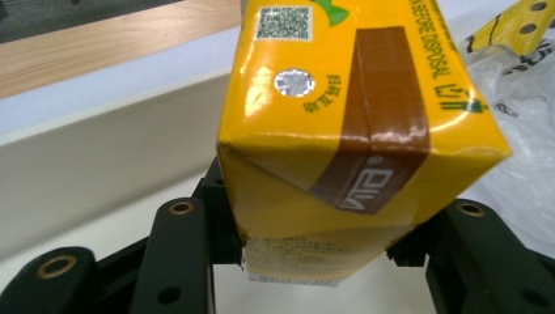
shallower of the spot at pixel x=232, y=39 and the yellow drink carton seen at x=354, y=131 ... yellow drink carton seen at x=354, y=131
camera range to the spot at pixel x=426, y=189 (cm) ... 5.2
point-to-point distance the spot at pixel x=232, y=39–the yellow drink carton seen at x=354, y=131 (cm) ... 26.0
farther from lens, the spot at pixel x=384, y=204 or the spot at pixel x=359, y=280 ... spot at pixel x=359, y=280
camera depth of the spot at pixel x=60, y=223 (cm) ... 17.1
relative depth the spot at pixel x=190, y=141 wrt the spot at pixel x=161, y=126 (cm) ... 2.4
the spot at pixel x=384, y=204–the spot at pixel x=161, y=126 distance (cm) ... 12.9
